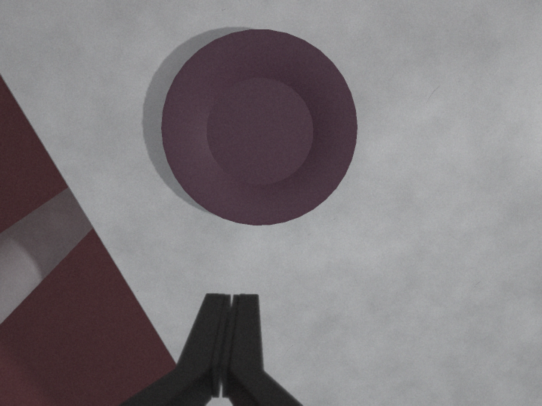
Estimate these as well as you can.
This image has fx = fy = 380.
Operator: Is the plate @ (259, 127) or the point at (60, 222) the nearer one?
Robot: The plate @ (259, 127).
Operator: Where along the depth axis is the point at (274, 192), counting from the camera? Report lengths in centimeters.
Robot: About 33.9 centimeters.
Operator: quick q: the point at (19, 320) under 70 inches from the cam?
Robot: Yes.
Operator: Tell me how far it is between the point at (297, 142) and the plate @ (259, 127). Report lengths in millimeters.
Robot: About 35 millimeters.
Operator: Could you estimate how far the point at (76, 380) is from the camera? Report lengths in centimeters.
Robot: About 136.7 centimeters.
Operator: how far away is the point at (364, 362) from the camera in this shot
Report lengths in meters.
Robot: About 0.421 meters.
